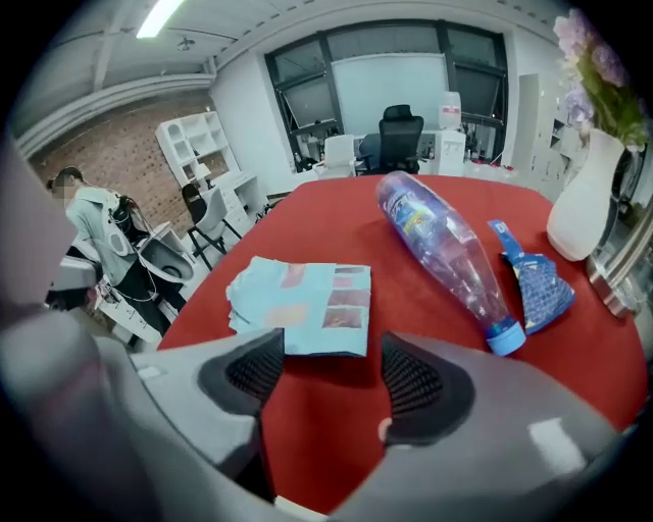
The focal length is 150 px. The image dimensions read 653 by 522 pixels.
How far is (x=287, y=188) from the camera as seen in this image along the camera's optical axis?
2.65 m

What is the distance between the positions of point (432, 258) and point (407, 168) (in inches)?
73.91

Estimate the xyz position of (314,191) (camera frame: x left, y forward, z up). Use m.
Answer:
(0.044, 0.411, 0.182)

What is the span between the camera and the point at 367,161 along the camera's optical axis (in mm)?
1535

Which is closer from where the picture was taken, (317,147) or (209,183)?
(209,183)

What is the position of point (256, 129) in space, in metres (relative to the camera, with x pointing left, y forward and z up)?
(1.196, 1.942, 2.050)

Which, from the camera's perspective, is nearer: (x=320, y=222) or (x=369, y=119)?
(x=320, y=222)

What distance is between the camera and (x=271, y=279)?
17.6cm

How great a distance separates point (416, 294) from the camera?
0.14 meters

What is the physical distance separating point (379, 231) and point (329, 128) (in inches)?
110.36

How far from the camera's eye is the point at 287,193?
106.89 inches

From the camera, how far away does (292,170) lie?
2.44 m

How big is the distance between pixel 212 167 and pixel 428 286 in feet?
10.63

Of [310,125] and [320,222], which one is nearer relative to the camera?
[320,222]

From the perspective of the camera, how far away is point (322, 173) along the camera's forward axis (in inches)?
80.94

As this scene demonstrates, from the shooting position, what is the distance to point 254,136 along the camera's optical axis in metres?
2.01

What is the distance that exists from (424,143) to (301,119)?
6.960 feet
